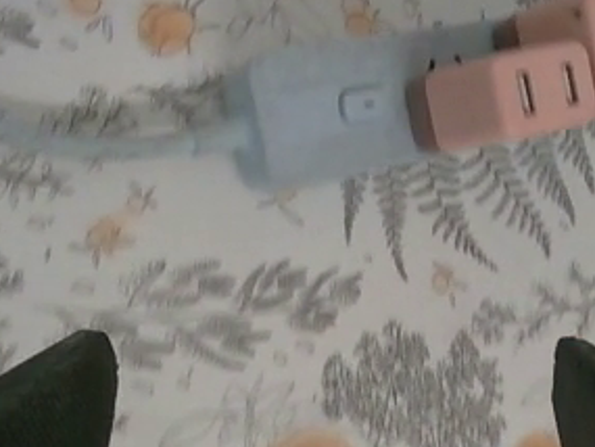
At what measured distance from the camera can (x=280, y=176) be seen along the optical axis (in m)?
0.26

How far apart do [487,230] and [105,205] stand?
15.1cm

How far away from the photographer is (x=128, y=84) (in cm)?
26.2

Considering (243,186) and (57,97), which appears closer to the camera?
(57,97)

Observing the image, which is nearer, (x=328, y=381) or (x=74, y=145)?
(x=74, y=145)

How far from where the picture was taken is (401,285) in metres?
0.30

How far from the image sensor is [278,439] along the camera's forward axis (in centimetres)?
27.9

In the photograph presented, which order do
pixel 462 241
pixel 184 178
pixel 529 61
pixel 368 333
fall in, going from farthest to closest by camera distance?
1. pixel 462 241
2. pixel 368 333
3. pixel 184 178
4. pixel 529 61

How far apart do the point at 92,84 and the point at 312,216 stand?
8.6cm

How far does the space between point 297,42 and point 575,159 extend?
0.14m

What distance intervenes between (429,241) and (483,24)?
0.268ft

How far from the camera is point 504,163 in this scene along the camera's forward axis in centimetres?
32.9

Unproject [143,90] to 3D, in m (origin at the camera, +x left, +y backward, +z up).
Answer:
(0.049, -0.264, 0.042)

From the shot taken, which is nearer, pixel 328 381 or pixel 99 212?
pixel 99 212

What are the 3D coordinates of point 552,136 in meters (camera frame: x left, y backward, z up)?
(-0.107, -0.341, 0.036)

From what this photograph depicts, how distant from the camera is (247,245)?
277 mm

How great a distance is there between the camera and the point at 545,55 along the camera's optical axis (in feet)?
0.80

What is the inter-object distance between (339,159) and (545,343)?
133 mm

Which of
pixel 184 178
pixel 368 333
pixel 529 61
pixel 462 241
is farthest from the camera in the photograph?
pixel 462 241

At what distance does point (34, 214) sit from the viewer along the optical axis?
0.25 m

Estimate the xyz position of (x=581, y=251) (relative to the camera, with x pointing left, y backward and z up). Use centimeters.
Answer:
(-12.2, -34.6, -1.2)

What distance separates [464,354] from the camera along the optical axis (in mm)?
316

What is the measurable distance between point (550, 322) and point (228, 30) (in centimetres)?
17.6
